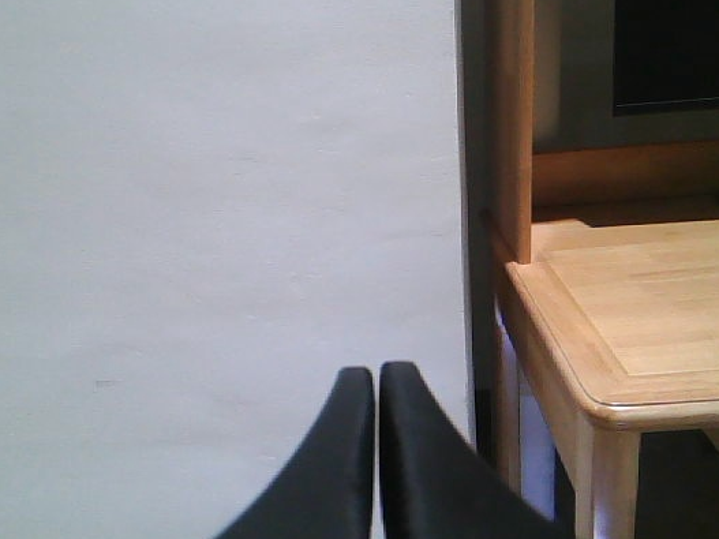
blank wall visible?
yes

